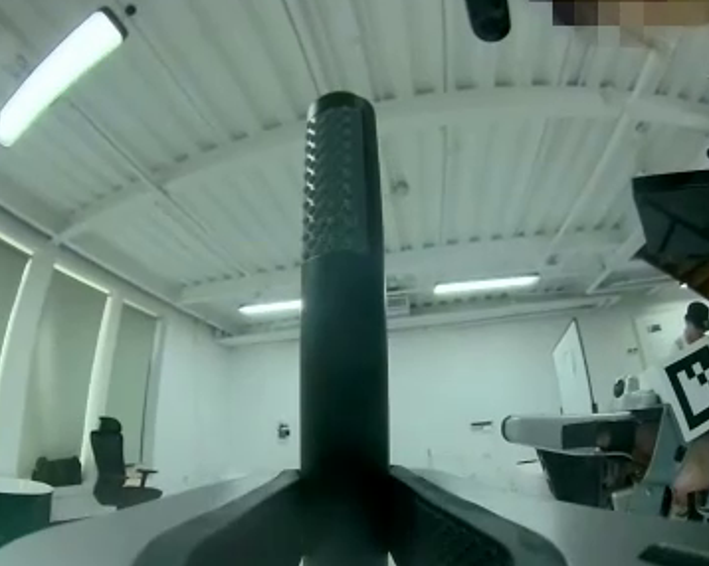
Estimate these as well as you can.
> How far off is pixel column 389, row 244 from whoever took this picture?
Its depth is about 3.21 meters.
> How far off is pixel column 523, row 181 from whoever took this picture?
Its depth is about 2.36 meters.
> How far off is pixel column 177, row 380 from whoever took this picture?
Its depth is about 3.72 meters.
